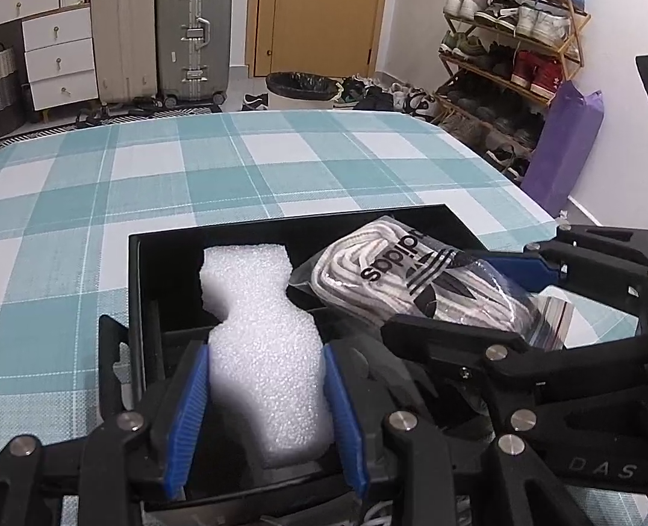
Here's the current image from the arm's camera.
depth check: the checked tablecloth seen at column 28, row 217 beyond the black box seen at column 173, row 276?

Yes.

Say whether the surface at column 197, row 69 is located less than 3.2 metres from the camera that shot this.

Yes.

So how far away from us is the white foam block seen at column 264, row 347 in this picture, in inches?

Close to 4.5 inches.

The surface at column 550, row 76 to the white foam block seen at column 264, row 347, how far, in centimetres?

Around 153.2 centimetres, point to point.

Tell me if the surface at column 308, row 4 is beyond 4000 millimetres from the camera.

No.

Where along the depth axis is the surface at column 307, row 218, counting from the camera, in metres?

It's roughly 0.184 metres from the lens.

